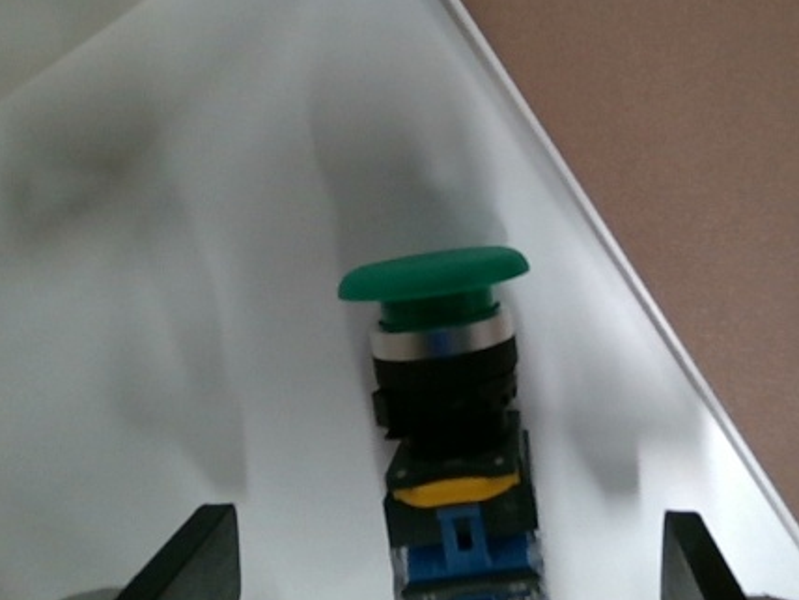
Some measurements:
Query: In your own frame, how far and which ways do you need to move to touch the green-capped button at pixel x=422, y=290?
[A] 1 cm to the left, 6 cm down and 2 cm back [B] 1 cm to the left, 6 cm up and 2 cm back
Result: B
